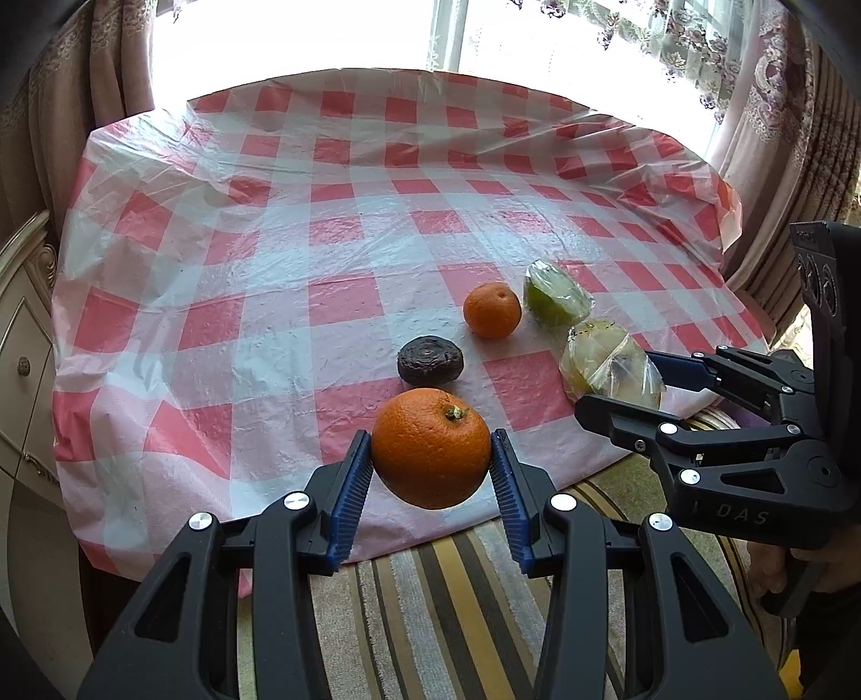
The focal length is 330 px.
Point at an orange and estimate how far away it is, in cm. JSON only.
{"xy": [429, 441], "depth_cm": 10.1}
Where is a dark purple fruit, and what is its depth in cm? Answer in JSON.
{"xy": [429, 361], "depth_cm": 18.9}
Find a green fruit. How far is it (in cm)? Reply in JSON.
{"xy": [554, 297], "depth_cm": 22.6}
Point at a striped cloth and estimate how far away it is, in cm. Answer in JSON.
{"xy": [444, 618], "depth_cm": 11.2}
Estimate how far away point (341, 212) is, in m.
0.34
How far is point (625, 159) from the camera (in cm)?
48.0
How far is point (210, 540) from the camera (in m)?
0.06
